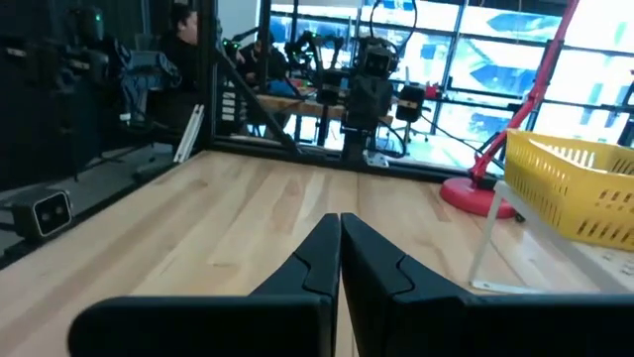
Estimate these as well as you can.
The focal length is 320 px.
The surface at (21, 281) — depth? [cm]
~31.8 cm
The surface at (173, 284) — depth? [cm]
~34.1 cm
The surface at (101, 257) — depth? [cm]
~36.6 cm
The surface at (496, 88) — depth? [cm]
~383.4 cm
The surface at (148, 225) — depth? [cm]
~43.9 cm
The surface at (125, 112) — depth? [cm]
~78.7 cm
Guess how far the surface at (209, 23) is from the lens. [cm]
~66.0 cm
